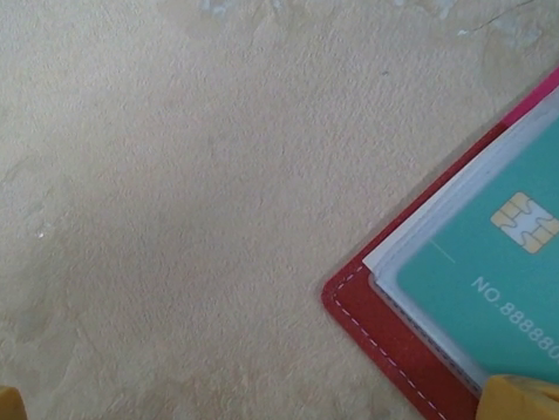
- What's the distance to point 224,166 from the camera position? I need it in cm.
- 12.6 centimeters.
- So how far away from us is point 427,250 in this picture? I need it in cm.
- 10.4 centimeters.
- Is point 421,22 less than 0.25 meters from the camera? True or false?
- True.
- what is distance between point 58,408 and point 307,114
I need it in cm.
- 10.7 centimeters.
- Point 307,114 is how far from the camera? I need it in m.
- 0.124 meters.
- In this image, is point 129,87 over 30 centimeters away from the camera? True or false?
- False.
